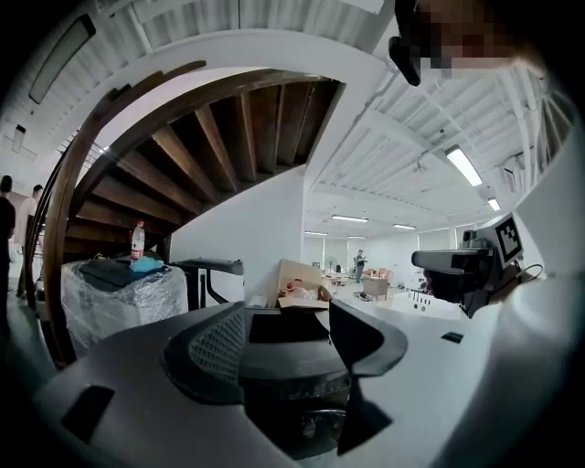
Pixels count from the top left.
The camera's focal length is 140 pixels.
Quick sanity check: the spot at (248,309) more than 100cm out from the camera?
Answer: No.
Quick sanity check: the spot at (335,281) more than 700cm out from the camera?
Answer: No.
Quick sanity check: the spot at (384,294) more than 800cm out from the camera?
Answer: No.
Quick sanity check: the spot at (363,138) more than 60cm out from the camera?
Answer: Yes.
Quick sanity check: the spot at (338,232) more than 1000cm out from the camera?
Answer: No.
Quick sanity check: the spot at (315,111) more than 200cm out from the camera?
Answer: No.
